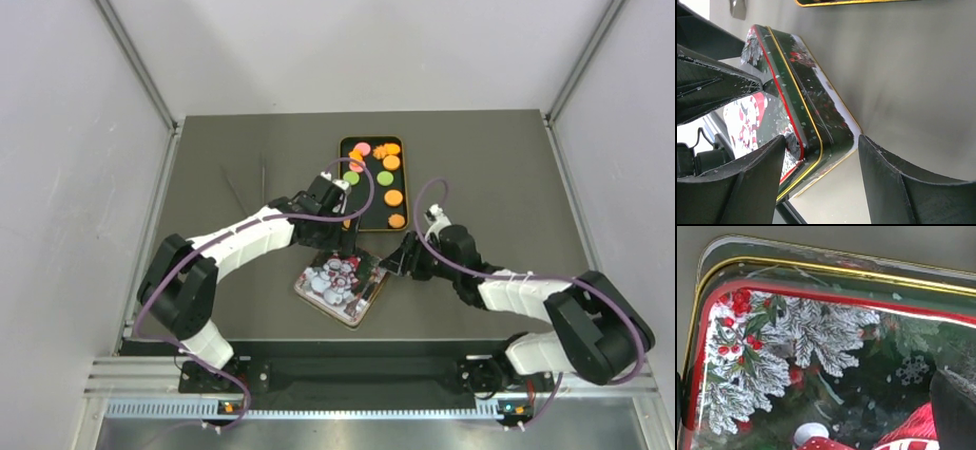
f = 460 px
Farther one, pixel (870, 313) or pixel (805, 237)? Pixel (805, 237)
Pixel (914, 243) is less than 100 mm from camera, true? No
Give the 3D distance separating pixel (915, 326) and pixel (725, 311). 59 mm
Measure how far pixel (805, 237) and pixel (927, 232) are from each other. 56 mm
